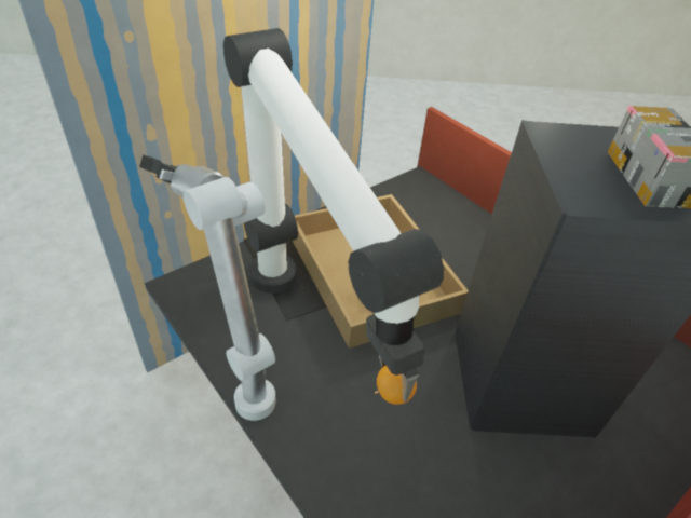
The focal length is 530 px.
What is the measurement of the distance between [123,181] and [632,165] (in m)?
1.248

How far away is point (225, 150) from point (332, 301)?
674mm

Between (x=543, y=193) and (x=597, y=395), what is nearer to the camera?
(x=543, y=193)

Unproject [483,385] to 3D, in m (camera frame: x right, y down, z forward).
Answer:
(0.257, 0.237, 0.987)

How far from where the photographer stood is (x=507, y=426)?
1.042m

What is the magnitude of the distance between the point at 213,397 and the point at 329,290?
93.3cm

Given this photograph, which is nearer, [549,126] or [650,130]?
[650,130]

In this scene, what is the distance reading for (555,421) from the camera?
102.4 cm

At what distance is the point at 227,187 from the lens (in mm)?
784

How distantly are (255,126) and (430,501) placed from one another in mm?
767

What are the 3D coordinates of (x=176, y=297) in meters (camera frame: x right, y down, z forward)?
(-0.405, 0.092, 1.269)

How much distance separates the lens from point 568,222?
69.0 centimetres

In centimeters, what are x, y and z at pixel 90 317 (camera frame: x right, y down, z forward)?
(-103.8, 23.9, 215.1)

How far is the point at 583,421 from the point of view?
1021 mm

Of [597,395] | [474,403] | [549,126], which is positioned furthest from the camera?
[474,403]

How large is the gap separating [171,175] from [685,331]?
1192 mm

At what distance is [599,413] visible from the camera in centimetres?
100.1

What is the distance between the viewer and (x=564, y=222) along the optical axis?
2.265 feet

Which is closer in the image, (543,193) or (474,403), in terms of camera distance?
(543,193)

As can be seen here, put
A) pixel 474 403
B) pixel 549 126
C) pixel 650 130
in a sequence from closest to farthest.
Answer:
pixel 650 130
pixel 549 126
pixel 474 403

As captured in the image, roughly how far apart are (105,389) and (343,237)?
1115mm

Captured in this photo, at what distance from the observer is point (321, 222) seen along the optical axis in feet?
4.734

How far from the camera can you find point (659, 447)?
1054mm
